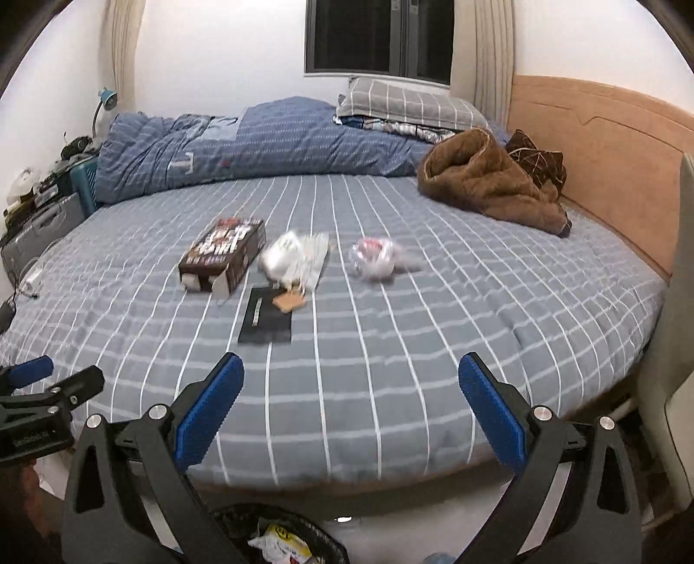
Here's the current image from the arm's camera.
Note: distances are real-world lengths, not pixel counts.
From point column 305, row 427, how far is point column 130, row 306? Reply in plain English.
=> Point column 305, row 427 and point column 130, row 306 are 328 mm apart.
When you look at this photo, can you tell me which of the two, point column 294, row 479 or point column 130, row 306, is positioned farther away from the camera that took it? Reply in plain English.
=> In terms of distance to the camera, between point column 294, row 479 and point column 130, row 306 the larger belongs to point column 130, row 306.
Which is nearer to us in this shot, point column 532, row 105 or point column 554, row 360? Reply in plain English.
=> Looking at point column 532, row 105 and point column 554, row 360, the camera sits closer to point column 554, row 360.
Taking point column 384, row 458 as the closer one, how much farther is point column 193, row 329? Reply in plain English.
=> The depth gap between point column 384, row 458 and the farther point column 193, row 329 is 81 mm.
